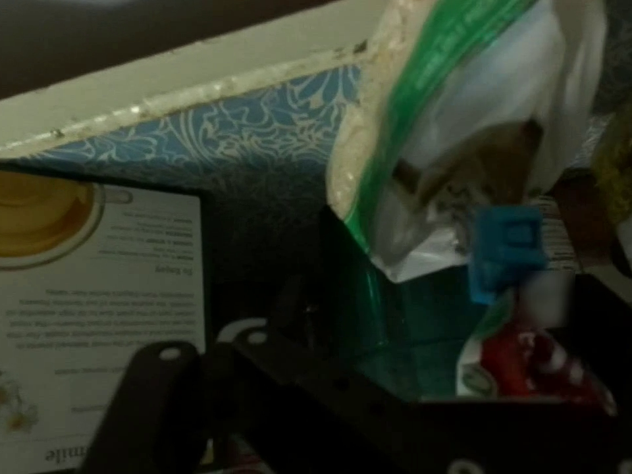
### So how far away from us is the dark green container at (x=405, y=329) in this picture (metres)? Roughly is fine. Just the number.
0.19

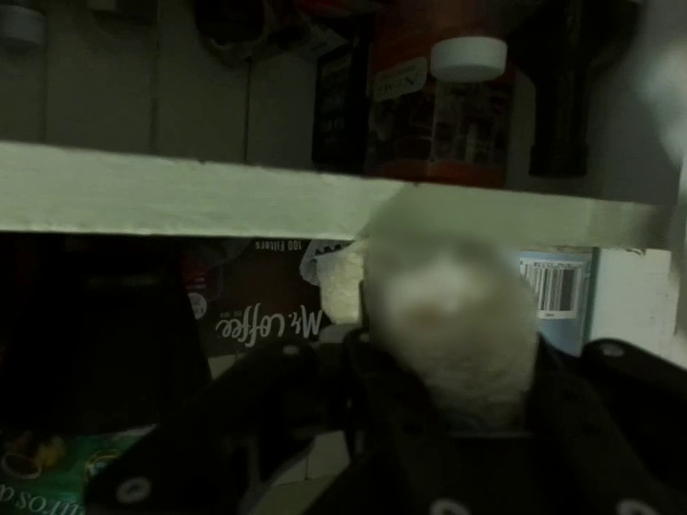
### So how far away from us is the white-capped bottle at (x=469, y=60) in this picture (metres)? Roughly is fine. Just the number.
0.28

